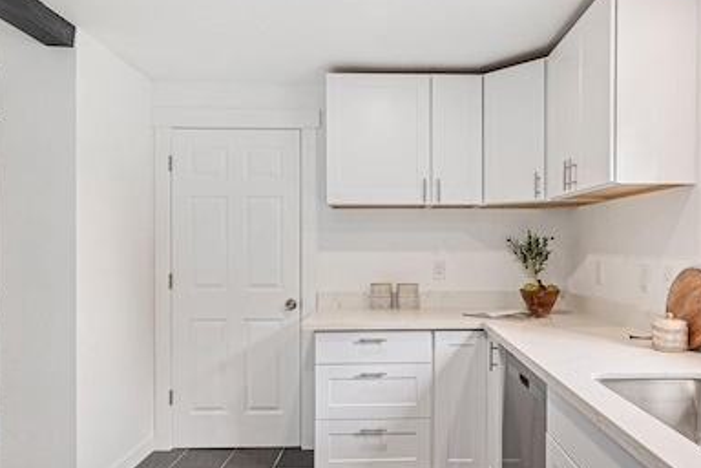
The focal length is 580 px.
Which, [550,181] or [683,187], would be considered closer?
[683,187]

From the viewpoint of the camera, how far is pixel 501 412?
2620 mm

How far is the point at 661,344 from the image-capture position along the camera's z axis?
1.99 meters

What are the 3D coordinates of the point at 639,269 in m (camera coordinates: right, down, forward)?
(1.31, 0.16, 2.51)

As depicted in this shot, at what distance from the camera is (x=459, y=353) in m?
2.93

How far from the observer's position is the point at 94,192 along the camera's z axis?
3.07 meters

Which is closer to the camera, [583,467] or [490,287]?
[583,467]

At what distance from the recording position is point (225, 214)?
12.4 ft

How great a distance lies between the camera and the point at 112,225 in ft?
10.7

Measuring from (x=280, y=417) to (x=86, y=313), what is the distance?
1360mm

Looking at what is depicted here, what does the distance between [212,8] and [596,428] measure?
7.44 ft

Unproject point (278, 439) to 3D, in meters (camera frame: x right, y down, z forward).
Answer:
(-0.44, 1.30, 3.70)

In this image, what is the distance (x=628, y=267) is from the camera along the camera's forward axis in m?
2.63

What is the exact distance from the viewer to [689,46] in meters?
2.07

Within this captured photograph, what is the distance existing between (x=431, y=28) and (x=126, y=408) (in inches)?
104

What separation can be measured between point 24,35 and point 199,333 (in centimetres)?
187

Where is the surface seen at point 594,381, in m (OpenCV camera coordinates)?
(0.71, 0.43, 1.61)

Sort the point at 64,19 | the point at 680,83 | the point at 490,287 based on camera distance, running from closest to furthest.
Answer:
the point at 680,83 → the point at 64,19 → the point at 490,287

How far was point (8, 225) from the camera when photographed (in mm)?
2914

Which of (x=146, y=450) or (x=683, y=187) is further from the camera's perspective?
(x=146, y=450)

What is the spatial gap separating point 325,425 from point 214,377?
1069mm

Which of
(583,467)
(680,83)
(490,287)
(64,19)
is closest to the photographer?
(583,467)

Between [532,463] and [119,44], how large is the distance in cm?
282
